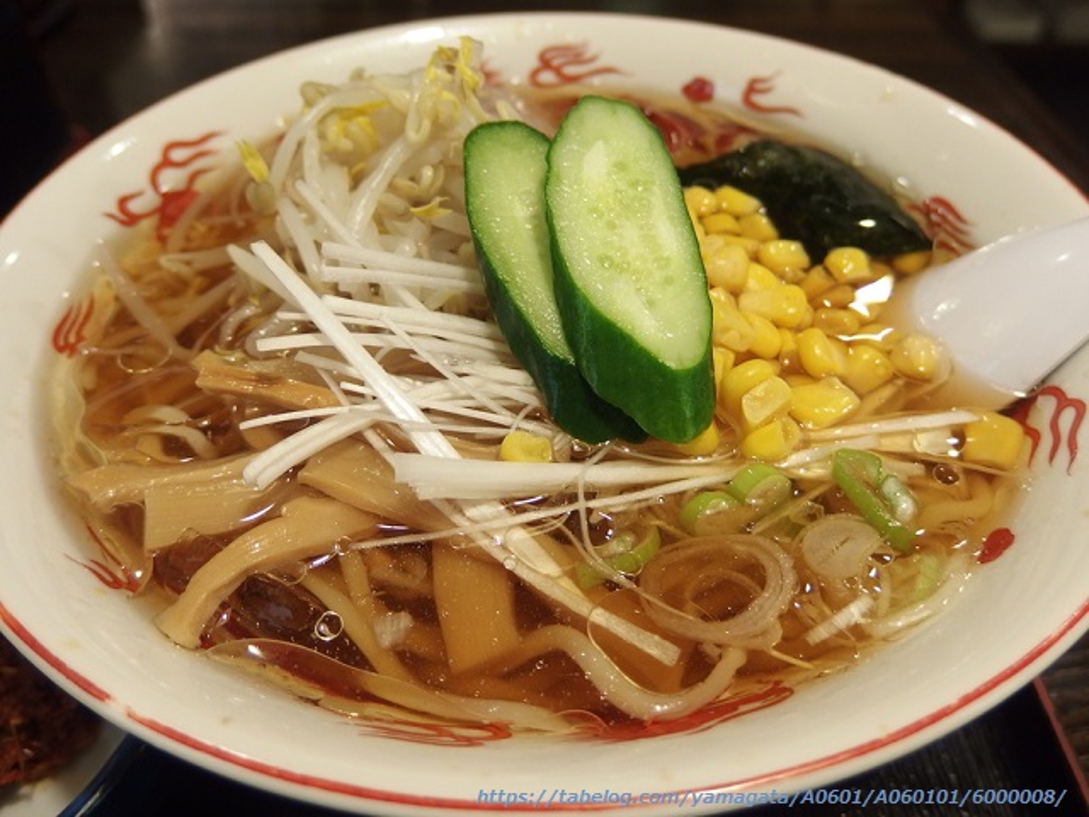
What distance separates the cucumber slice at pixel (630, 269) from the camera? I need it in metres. The camera is 0.220m from the cucumber slice at pixel (630, 269).
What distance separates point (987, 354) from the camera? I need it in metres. The camera is 0.252m from point (987, 354).
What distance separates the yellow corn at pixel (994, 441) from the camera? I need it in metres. The camera is 0.238m from the yellow corn at pixel (994, 441).
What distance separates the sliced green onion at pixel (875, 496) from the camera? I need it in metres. The camera is 0.231m from the sliced green onion at pixel (875, 496).
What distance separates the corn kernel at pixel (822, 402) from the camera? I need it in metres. The camera is 0.244m from the corn kernel at pixel (822, 402).
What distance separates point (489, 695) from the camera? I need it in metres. The camera is 0.216m from point (489, 695).
